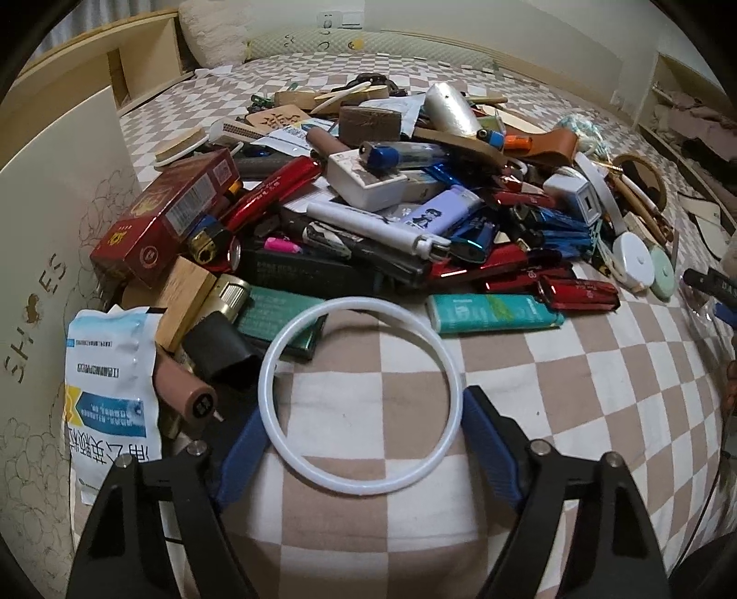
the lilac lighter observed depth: 15.0 centimetres.
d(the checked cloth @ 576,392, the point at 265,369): 15.1 centimetres.
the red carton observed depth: 10.7 centimetres.
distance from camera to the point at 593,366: 12.1 centimetres.
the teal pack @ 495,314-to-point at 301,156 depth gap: 2.2 centimetres.
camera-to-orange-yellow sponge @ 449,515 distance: Not in the image.
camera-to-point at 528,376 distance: 12.0 centimetres.
